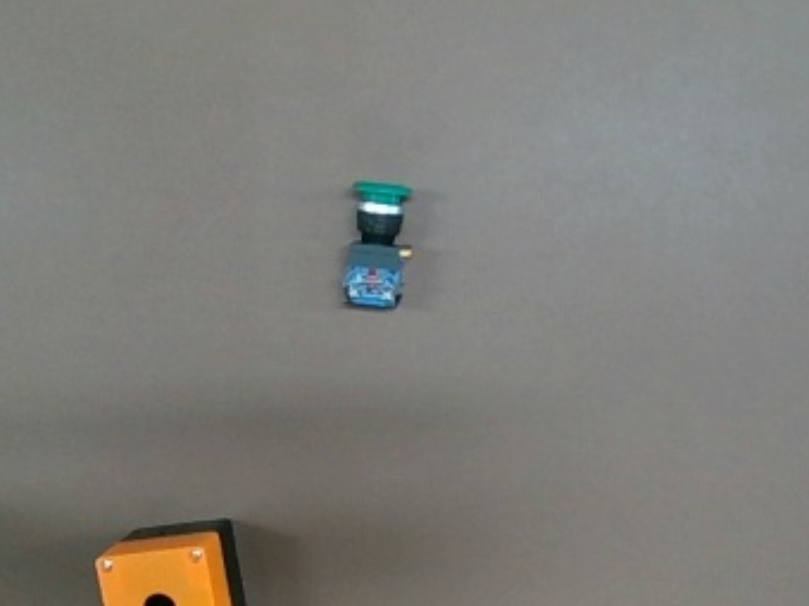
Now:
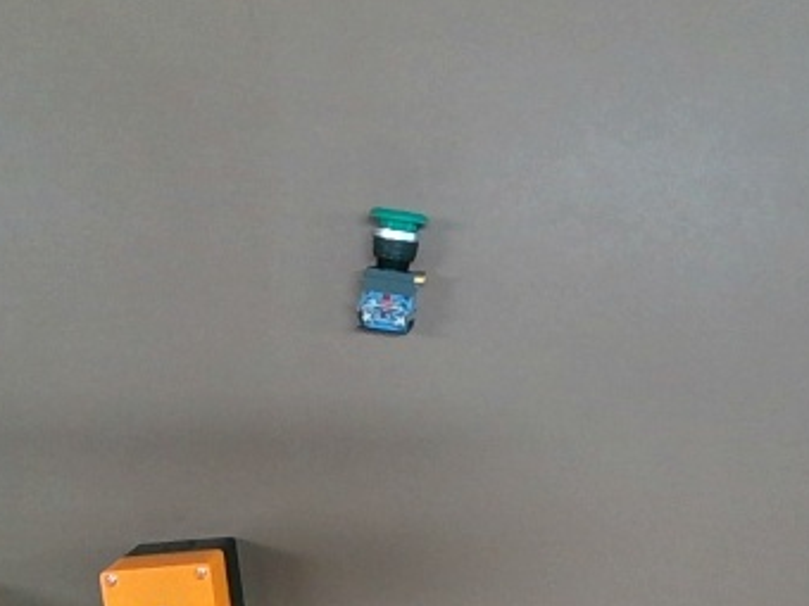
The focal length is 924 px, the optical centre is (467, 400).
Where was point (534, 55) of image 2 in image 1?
[514, 20]
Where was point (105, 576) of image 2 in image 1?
[101, 562]
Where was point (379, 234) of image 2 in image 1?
[363, 208]
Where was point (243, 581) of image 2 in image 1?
[241, 562]
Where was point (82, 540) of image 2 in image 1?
[79, 525]
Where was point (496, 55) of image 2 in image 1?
[475, 21]
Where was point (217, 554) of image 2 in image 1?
[212, 537]
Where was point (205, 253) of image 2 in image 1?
[189, 233]
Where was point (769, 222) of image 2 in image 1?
[760, 182]
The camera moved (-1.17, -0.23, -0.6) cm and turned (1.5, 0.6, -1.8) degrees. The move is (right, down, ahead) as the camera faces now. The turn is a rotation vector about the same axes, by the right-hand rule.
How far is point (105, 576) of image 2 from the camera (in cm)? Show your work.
Same point in image 1: (101, 562)
Lens distortion: small
With the camera's turn undone = (101, 562) rotated by (-1.5, -0.6, 1.8) degrees = (83, 576)
Disparity in x = 83 - 105 = -22 px
Pixels from centre = 83 - 467 = -384 px
Depth = (focal length · move right - pixels from centre · move ahead) / disparity = (924 · (-1.17) - (-384) · (-0.6)) / (-22) = (-1081.08 - 230.4) / (-22) = -1311.48 / (-22) = 59.6 cm
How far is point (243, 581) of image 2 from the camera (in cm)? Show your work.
Same point in image 1: (241, 562)
Lens distortion: small
With the camera's turn undone = (241, 562) rotated by (-1.5, -0.6, 1.8) degrees = (224, 580)
Disparity in x = 224 - 243 = -19 px
Pixels from centre = 224 - 467 = -243 px
Depth = (focal length · move right - pixels from centre · move ahead) / disparity = (924 · (-1.17) - (-243) · (-0.6)) / (-19) = (-1081.08 - 145.8) / (-19) = -1226.88 / (-19) = 64.6 cm
